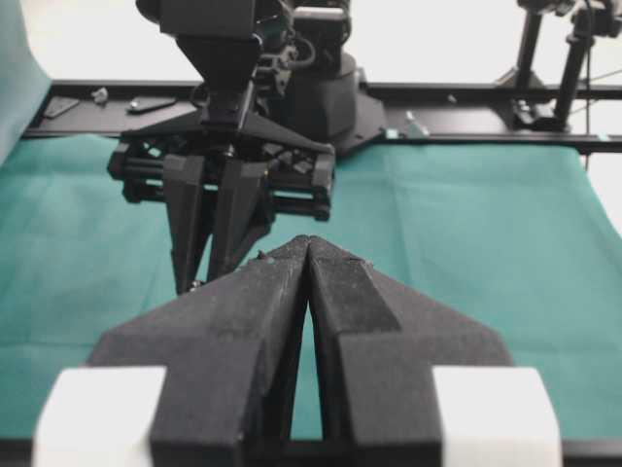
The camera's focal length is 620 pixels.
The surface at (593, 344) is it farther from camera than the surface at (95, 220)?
no
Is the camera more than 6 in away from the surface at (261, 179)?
yes
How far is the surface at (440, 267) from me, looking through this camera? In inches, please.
20.4 in
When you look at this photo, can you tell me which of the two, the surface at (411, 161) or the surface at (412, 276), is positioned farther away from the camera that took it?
the surface at (411, 161)
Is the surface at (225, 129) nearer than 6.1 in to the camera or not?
no
